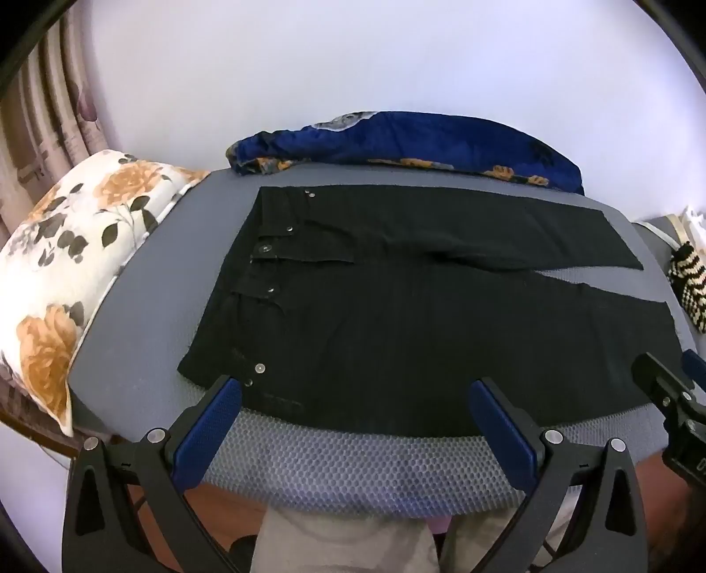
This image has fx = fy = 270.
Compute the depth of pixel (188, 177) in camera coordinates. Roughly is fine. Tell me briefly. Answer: The z-distance from the camera to pixel (188, 177) is 20 in.
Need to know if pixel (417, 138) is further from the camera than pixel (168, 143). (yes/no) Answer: no
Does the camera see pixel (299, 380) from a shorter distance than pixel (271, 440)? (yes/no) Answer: no
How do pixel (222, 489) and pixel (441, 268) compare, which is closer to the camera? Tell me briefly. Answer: Between pixel (222, 489) and pixel (441, 268), the one more in the foreground is pixel (222, 489).
